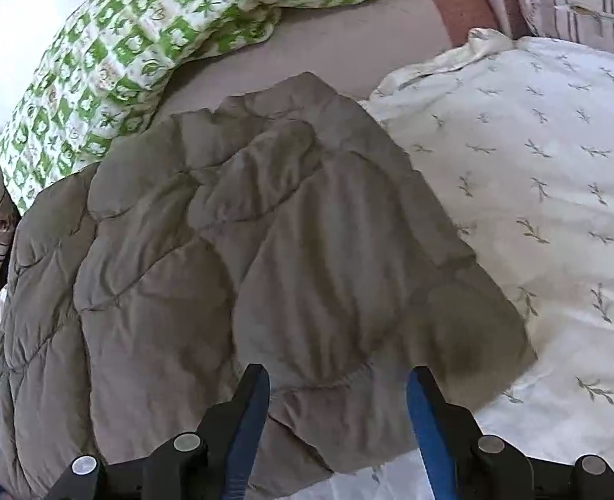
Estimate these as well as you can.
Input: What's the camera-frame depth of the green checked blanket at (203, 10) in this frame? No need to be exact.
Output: about 31 cm
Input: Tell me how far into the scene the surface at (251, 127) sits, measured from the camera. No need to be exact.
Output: about 27 cm
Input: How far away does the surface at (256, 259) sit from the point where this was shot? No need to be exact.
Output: about 17 cm
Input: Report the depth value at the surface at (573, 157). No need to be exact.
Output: about 22 cm
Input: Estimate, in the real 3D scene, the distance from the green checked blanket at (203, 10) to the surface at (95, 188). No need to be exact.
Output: about 21 cm
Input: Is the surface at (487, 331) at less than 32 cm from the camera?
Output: yep
